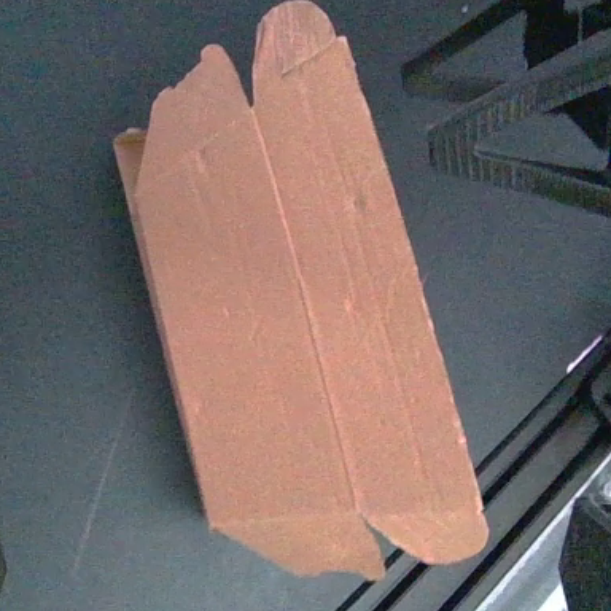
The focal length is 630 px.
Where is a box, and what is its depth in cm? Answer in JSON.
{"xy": [311, 382], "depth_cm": 25.3}
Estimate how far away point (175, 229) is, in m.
0.303
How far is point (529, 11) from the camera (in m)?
0.266
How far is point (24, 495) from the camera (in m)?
0.323
